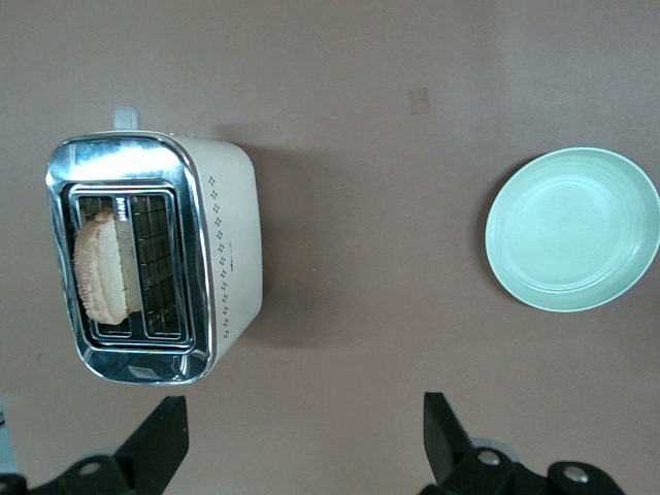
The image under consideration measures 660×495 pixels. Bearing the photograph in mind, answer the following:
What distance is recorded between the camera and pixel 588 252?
1.615 ft

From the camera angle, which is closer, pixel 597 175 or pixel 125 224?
pixel 125 224

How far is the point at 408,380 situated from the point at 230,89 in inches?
18.14

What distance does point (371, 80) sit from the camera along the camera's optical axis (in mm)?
486

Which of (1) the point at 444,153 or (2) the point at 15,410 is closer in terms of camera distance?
(1) the point at 444,153

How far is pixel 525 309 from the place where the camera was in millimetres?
524

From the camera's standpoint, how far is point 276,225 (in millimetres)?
540

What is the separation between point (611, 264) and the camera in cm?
49.1

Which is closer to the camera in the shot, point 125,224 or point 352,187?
point 125,224

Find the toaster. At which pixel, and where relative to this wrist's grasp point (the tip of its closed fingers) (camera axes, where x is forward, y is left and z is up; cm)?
[156, 253], offset (22.3, 16.2, 6.1)

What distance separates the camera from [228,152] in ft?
1.484

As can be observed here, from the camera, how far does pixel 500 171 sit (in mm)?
491

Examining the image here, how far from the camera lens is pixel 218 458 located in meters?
0.638

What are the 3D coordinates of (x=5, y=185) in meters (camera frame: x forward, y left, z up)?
(0.574, 0.475, 0.097)

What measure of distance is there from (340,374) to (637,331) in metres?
0.396

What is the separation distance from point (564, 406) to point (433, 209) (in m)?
0.331

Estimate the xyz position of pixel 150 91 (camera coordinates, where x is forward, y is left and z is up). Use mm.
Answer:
(521, 241, 211)

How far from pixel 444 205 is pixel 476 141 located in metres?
0.086
